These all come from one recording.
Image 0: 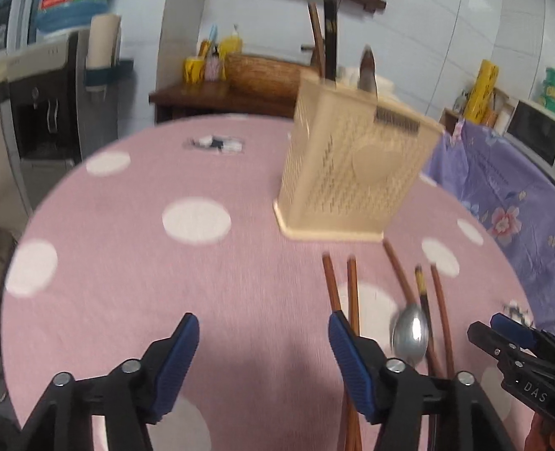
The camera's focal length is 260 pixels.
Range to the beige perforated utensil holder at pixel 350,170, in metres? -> 0.221
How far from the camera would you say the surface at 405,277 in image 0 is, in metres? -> 0.251
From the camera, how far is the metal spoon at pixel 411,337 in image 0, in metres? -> 0.178
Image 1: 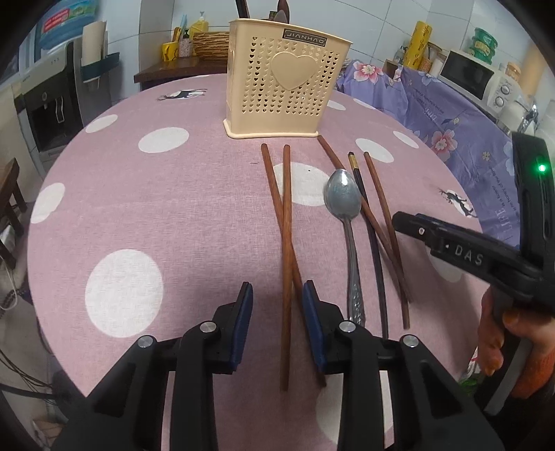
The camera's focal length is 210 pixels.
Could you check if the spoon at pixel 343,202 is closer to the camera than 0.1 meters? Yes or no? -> No
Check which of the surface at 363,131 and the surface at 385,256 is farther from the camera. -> surface at 363,131
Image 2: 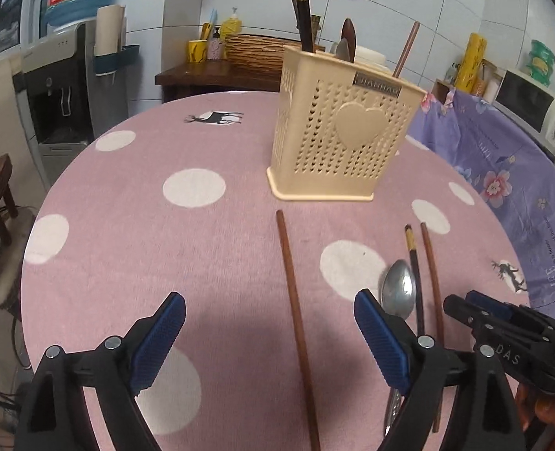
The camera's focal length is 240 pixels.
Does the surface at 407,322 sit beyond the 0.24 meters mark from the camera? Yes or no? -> No
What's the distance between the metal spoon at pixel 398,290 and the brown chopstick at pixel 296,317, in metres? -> 0.091
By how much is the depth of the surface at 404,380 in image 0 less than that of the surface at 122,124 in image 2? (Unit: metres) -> 0.279
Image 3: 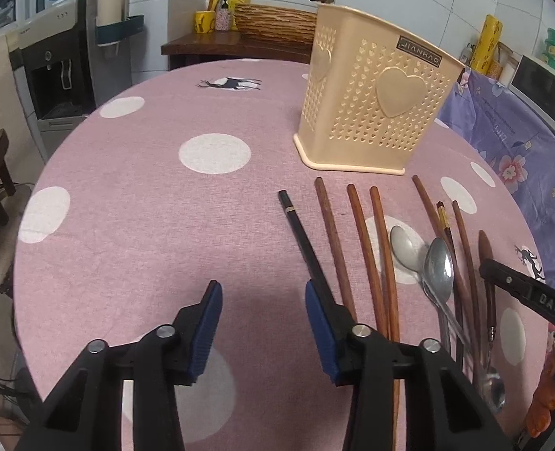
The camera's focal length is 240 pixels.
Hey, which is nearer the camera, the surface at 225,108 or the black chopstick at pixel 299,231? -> black chopstick at pixel 299,231
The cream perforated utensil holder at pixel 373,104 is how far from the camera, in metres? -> 0.181
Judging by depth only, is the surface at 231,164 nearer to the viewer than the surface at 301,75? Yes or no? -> Yes
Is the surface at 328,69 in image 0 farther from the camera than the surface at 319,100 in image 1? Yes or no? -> No
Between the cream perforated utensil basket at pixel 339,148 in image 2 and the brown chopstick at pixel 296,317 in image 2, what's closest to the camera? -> brown chopstick
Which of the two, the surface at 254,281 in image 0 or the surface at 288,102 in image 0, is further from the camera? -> surface at 288,102 in image 0
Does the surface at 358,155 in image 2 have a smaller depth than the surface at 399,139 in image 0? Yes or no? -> No
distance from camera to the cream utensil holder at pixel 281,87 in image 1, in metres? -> 0.209
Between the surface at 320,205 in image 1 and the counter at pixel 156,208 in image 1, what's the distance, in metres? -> 0.152
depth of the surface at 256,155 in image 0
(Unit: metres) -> 0.405
